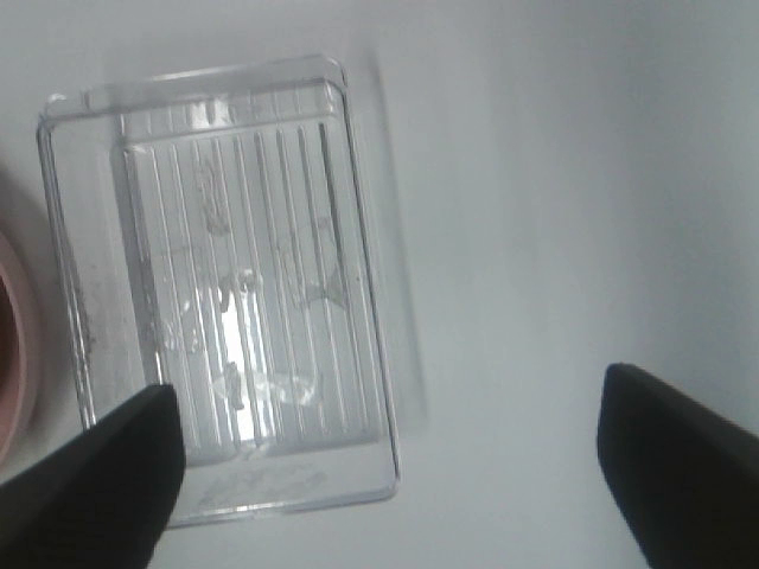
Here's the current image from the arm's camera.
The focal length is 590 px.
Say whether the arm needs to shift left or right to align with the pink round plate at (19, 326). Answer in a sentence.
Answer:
From the hand's current position, the pink round plate is to the left.
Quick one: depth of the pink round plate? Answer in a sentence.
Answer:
The pink round plate sits 11.0 in from the camera.
